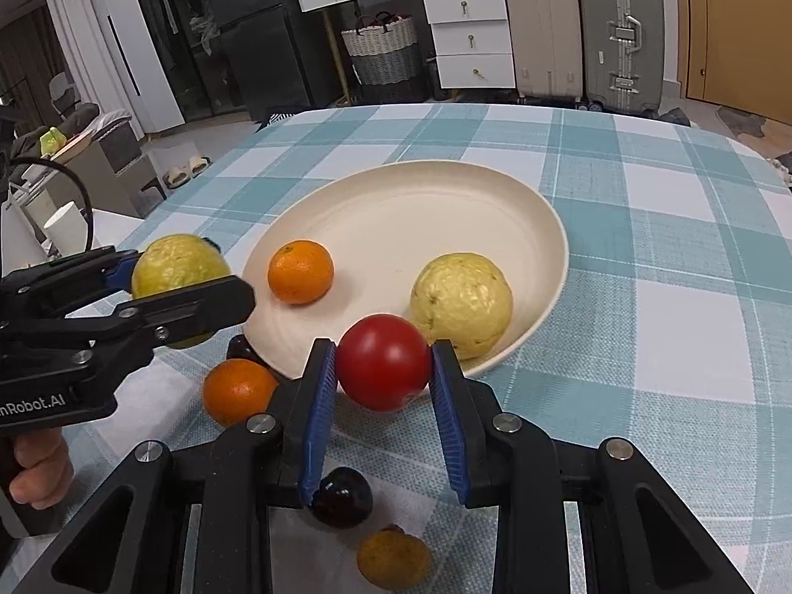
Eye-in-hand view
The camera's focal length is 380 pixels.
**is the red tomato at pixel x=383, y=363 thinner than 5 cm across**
yes

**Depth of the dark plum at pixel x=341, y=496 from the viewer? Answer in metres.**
That's 0.130 m.

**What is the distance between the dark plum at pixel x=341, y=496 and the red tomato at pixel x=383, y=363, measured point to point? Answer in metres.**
They're about 0.068 m apart.

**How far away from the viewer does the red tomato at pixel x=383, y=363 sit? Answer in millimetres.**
Somewhere near 111 mm.

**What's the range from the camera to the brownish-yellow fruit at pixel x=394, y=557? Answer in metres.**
Roughly 0.104 m.

